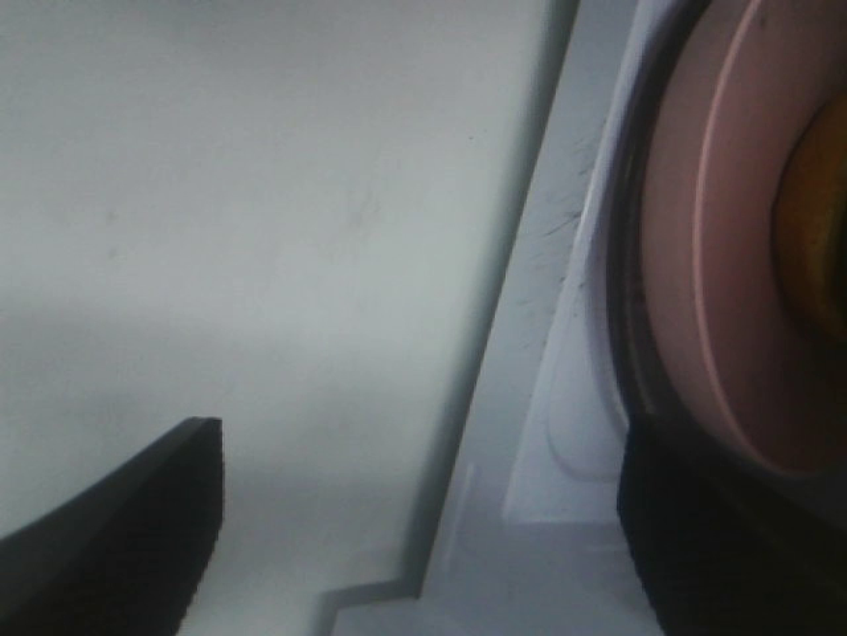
L/R of the burger at (823, 225) w.r.t. gripper ... right
fingertip approach offset of the burger at (823, 225) ... 0.14 m
